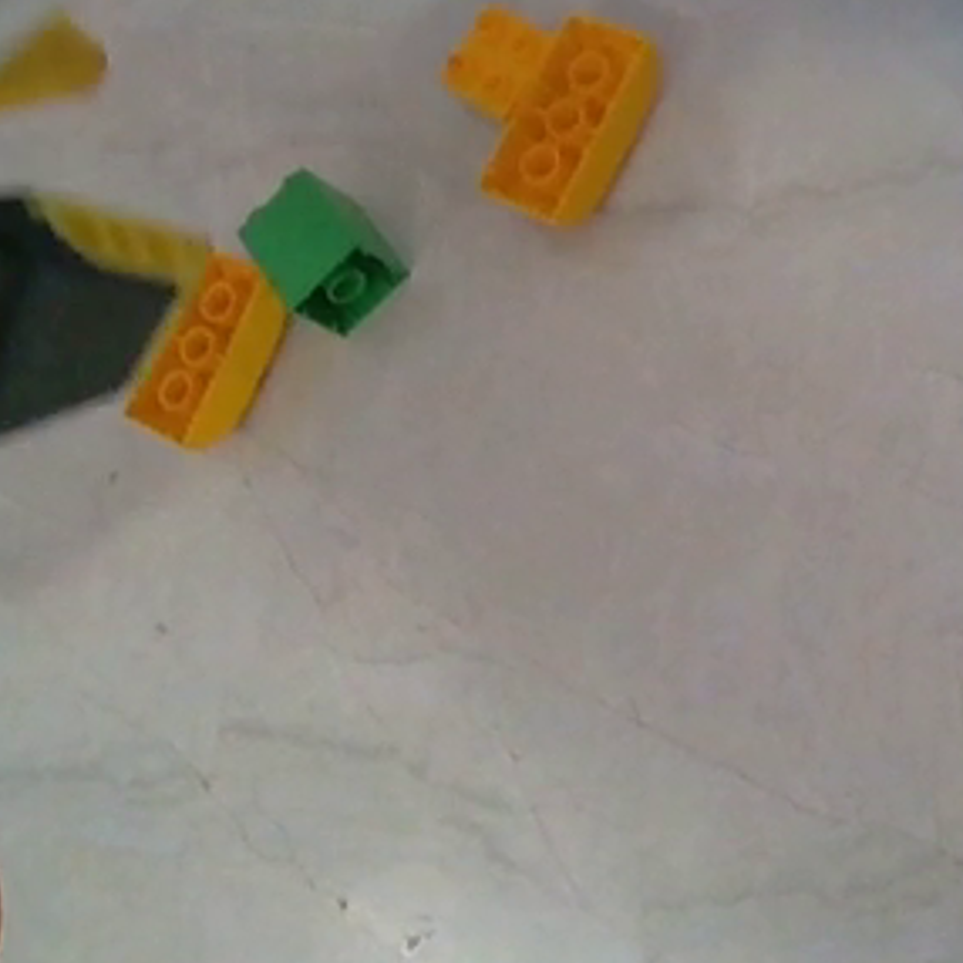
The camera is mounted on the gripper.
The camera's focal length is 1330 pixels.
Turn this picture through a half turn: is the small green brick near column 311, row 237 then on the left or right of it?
right
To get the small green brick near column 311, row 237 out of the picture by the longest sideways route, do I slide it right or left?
right
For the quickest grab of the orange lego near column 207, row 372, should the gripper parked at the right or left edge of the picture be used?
left
